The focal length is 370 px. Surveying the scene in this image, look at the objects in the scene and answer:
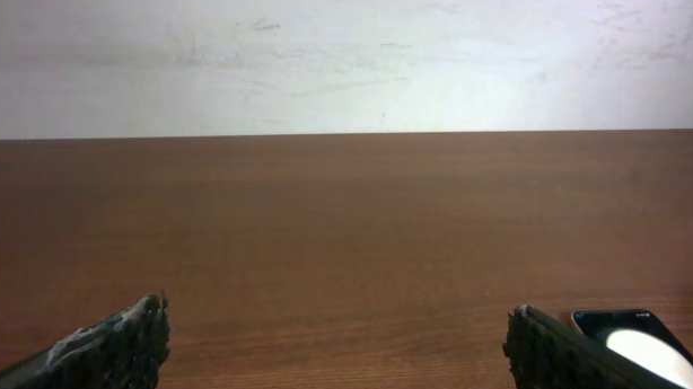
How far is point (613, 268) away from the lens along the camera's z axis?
361 millimetres

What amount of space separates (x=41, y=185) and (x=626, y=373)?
597 mm

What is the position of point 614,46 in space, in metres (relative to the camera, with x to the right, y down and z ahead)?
(0.434, -0.240, 0.589)

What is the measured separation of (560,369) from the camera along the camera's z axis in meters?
0.078

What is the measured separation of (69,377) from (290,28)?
0.544m

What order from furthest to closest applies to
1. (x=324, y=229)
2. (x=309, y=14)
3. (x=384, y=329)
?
(x=309, y=14), (x=324, y=229), (x=384, y=329)

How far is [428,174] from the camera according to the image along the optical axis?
0.515 m

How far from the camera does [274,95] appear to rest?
58.0cm

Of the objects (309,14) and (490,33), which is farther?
(490,33)

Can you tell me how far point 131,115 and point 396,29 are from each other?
1.419 feet

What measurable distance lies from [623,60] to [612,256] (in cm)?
40.9

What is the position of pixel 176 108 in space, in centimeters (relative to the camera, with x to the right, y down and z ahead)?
(-26.8, -13.5, 57.5)

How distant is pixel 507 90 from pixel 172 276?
570 mm

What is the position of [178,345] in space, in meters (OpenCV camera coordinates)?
(-0.128, 0.116, 0.278)

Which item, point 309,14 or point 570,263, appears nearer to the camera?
point 570,263

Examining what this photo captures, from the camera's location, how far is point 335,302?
31.8cm

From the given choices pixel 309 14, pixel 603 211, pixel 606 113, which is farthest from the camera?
pixel 606 113

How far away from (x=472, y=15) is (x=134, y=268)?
55.2 centimetres

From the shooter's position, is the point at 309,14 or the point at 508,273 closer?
the point at 508,273

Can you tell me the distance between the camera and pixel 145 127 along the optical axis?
1.918ft

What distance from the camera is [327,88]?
582 millimetres

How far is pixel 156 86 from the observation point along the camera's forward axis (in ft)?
1.816

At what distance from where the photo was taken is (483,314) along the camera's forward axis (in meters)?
0.312
